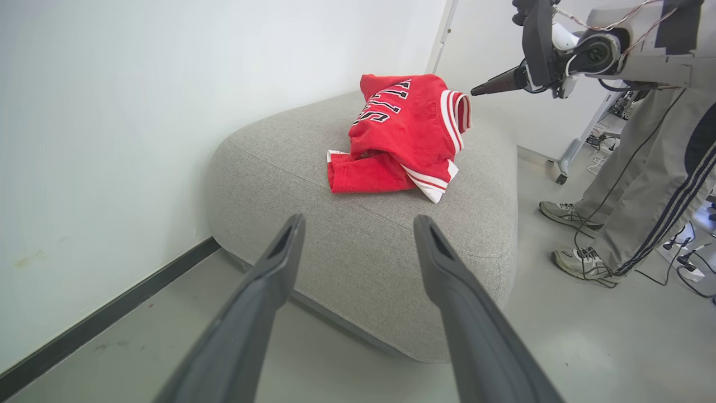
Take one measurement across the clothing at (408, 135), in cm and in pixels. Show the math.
Actual size: about 16.4 cm
Edges: (349, 130), (462, 141)
Size in pixels = sqrt((462 - 349)^2 + (141 - 130)^2) = 114 px
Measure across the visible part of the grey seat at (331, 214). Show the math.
Actual size: about 51.8 cm
Edges: (207, 187), (516, 254)
Size in pixels = sqrt((516 - 207)^2 + (254 - 187)^2) = 316 px
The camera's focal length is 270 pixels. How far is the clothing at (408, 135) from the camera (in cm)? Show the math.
Distance = focal length * actual size / size in pixels = 270 * 16.4 / 114 = 38.8 cm
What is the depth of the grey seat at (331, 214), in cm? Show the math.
Distance = focal length * actual size / size in pixels = 270 * 51.8 / 316 = 44.3 cm
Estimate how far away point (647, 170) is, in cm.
72.3
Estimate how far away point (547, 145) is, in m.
1.595
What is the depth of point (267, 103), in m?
0.606
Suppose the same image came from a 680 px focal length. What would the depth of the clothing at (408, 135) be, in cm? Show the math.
Distance = focal length * actual size / size in pixels = 680 * 16.4 / 114 = 97.8 cm
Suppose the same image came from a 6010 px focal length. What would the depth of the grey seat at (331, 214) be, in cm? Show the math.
Distance = focal length * actual size / size in pixels = 6010 * 51.8 / 316 = 985.2 cm
